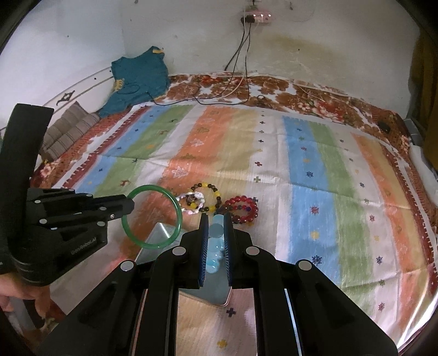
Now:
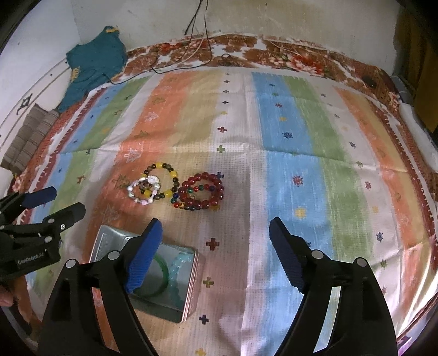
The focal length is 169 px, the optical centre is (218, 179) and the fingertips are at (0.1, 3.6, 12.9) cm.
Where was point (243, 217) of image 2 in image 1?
[271, 233]
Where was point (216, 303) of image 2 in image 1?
[243, 298]
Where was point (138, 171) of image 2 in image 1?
[185, 187]
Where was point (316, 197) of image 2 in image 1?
[328, 224]
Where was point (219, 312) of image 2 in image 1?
[246, 305]
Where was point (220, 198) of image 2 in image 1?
[255, 216]
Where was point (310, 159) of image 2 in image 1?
[326, 194]
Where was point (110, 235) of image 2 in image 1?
[159, 234]
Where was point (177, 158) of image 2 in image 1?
[220, 182]
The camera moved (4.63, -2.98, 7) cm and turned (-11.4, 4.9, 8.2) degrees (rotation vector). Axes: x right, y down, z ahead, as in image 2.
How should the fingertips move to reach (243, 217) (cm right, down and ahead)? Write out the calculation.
Match in image 1: (271, 233)
Lens distortion: too large to triangulate
Depth by eye: about 24.9 cm
Right of the camera: about 3.7 cm
Down from the camera: about 5.9 cm
Offset = (right, down, depth) - fingertips = (3.7, 5.9, 24.9) - (0.1, 3.6, 12.9) = (3.6, 2.3, 12.0) cm
If I closed now, would that point be between the fingertips? no
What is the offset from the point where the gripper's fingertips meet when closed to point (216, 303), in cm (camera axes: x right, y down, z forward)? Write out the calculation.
Match in image 1: (243, 298)
Lens distortion: significant, but it mostly cancels in the depth
Without the rotation = (243, 298) rotated by (11.4, -4.9, -8.2) degrees = (239, 249)
Parallax in y = 249 - 303 = -54 px
Pixels from centre = 249 - 179 = 70 px
Depth = (focal length * move down - pixels from centre * move ahead) / parallax = (169 * (-2.98) - 70 * 7) / (-54) = (-503.62 - 490) / (-54) = -993.62 / (-54) = 18.4 cm
Right of the camera: about -0.3 cm
Down from the camera: about 16.9 cm
Offset = (right, down, depth) - fingertips = (-0.3, 16.9, 18.4) - (0.1, 3.6, 12.9) = (-0.4, 13.3, 5.5) cm
If I closed now, would that point be between the fingertips? no
